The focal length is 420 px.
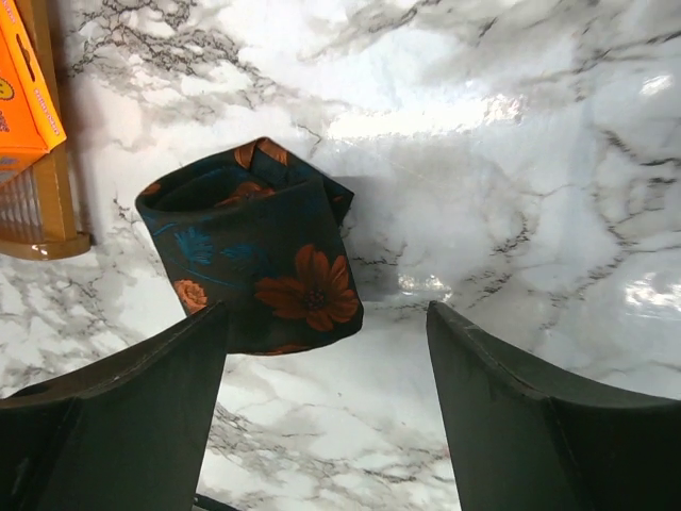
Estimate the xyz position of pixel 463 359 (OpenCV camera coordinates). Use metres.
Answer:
(0.030, 0.025, 0.105)

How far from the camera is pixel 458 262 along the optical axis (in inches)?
7.28

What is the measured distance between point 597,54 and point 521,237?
0.070 m

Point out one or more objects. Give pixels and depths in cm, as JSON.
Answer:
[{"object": "marble table", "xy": [511, 192], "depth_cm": 16.8}]

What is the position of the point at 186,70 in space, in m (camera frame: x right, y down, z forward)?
(-0.084, -0.102, 0.223)

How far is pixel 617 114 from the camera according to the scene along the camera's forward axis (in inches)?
5.79

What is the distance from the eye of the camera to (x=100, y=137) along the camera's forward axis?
0.264 metres

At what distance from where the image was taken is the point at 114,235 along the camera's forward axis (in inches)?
11.09

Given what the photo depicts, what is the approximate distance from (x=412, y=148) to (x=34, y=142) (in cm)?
21.9

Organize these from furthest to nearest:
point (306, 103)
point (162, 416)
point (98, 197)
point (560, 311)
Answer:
point (98, 197)
point (306, 103)
point (560, 311)
point (162, 416)

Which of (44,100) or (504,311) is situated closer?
(504,311)

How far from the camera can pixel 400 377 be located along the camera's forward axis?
0.695ft

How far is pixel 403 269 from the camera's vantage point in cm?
19.7

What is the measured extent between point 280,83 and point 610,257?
16.3 centimetres

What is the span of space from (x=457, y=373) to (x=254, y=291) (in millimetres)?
84

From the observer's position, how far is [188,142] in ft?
0.768

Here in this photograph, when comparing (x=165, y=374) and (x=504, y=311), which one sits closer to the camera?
(x=165, y=374)

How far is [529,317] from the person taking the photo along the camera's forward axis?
17.7 centimetres
